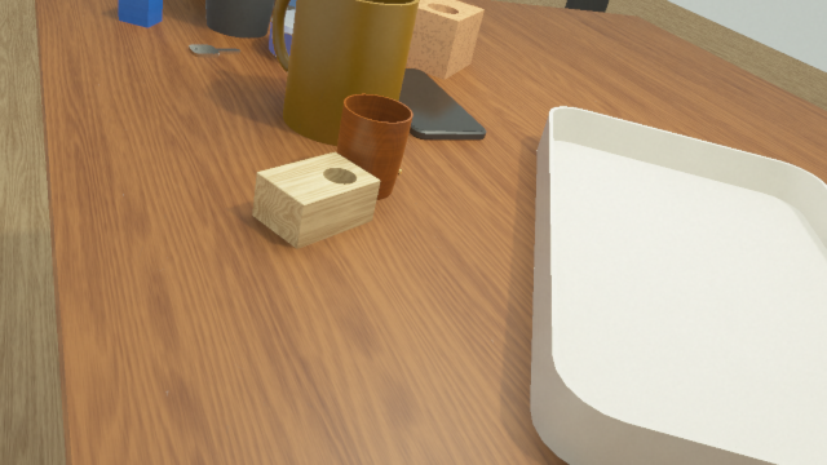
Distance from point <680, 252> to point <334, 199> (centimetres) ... 25.4
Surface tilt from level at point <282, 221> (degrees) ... 90
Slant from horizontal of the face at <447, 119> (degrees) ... 0
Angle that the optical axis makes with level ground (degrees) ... 31
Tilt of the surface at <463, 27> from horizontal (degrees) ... 89
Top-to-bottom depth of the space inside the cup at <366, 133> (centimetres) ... 5.6
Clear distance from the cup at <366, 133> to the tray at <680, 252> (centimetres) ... 10.1
